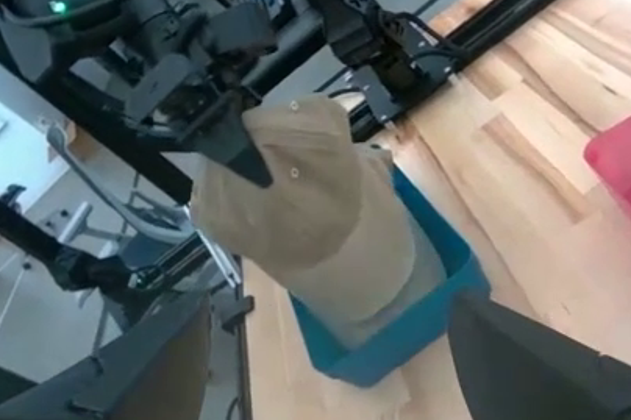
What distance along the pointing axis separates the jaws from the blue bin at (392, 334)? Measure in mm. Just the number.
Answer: 315
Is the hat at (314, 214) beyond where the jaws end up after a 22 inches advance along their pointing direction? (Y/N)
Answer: N.
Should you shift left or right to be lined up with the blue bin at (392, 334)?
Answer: right
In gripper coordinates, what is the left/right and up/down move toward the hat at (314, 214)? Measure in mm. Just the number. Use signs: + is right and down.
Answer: (13, 87)
